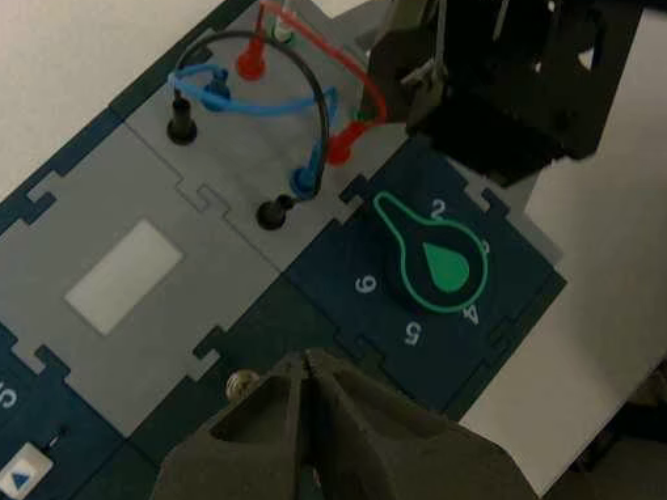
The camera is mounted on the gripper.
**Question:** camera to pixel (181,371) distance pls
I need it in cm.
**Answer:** Around 24.1 centimeters.

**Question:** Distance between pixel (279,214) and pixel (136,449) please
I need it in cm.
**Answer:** Around 12.1 centimeters.

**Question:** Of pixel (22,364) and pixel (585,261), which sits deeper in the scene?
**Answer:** Pixel (585,261).

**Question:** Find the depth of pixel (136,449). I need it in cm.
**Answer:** Around 23.1 centimeters.

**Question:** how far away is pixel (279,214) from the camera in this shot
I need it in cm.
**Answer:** Around 26.0 centimeters.

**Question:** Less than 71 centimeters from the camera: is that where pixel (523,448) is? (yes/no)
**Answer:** Yes.

